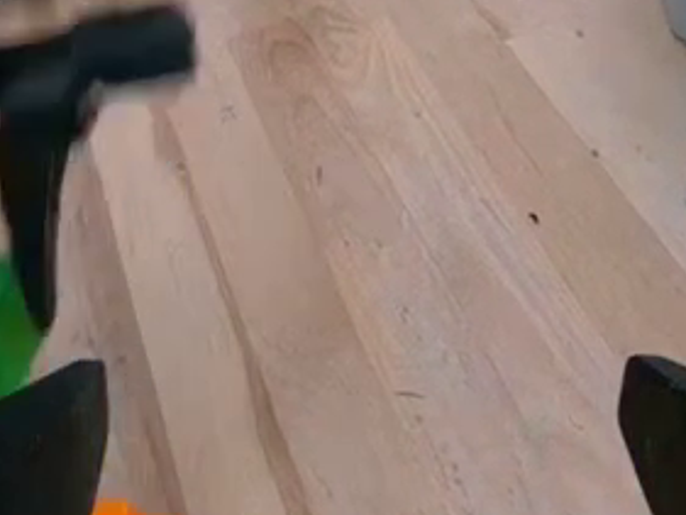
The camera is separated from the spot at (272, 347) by 14.0 in.
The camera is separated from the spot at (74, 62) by 8.2 in.
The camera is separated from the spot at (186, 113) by 17.5 in.
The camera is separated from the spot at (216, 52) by 18.4 in.
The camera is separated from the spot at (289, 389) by 13.5 in.
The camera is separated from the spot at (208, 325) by 14.4 in.
